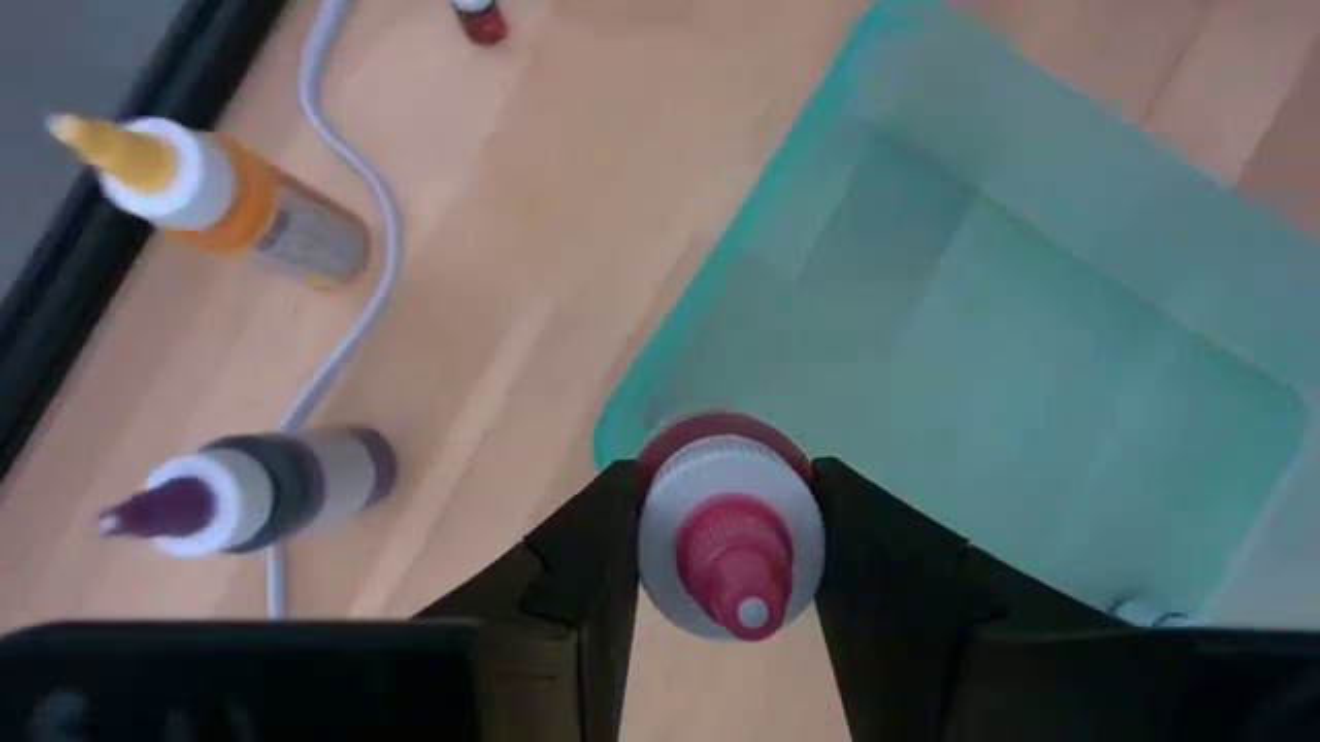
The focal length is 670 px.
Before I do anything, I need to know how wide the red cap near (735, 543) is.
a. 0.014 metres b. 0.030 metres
a.
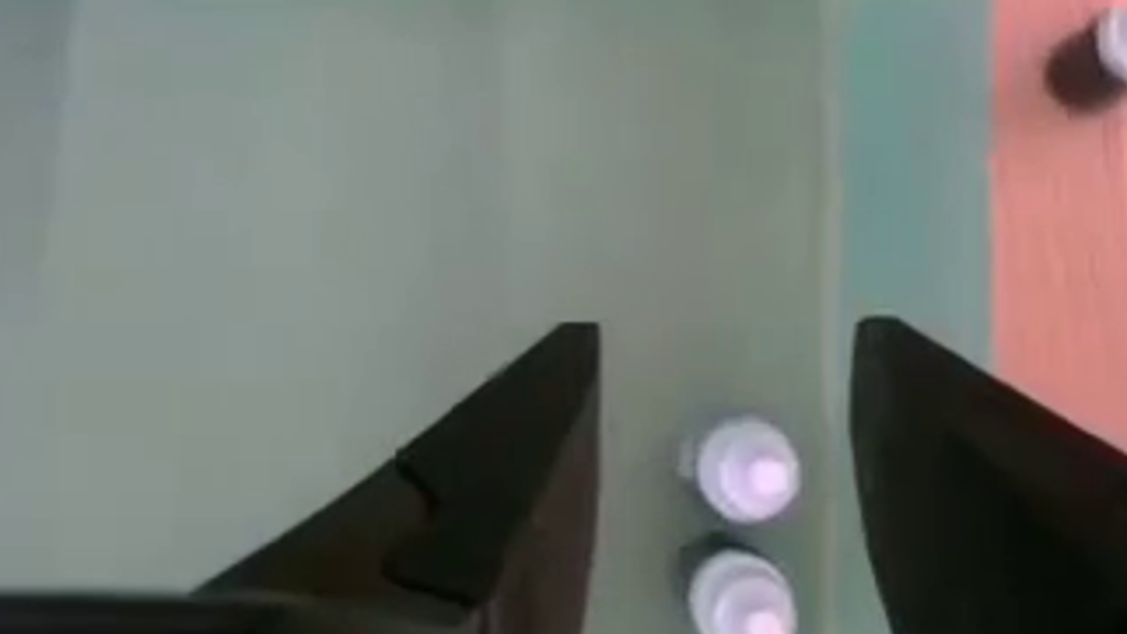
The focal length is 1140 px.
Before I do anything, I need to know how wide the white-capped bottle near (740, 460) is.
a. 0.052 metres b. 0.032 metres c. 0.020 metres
c.
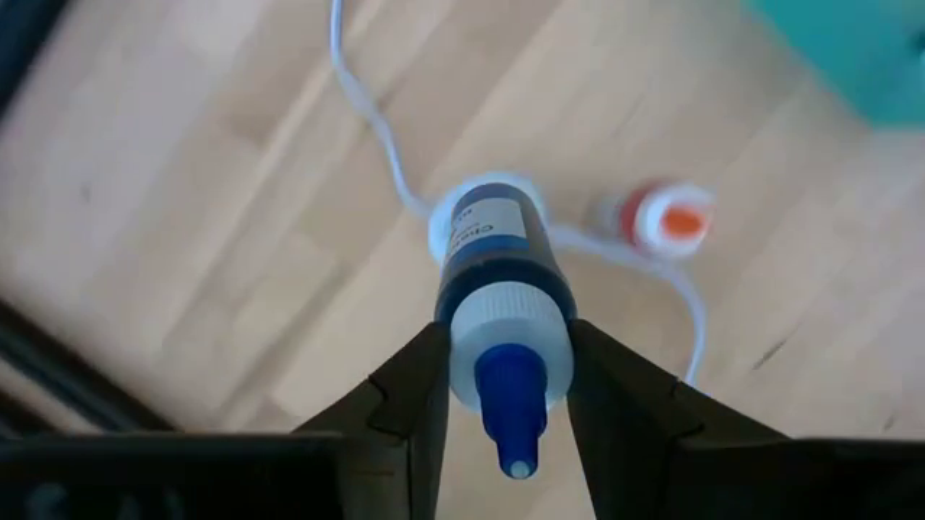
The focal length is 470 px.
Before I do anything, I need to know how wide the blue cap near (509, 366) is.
0.012 metres
